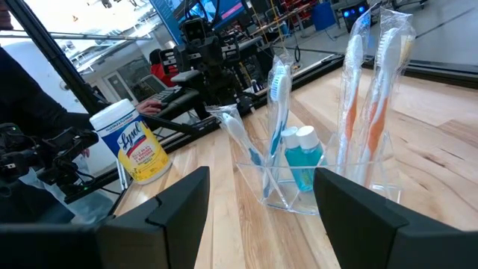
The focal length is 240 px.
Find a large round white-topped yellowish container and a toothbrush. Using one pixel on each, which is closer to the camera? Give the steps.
Large round white-topped yellowish container: pixel (123, 131), depth: about 58.1 cm
Toothbrush: pixel (354, 55), depth: about 24.8 cm
Depths: 24.8 < 58.1
Closer: toothbrush
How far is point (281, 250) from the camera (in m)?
0.28
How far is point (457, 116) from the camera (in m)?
0.33
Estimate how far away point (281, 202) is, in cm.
34.8
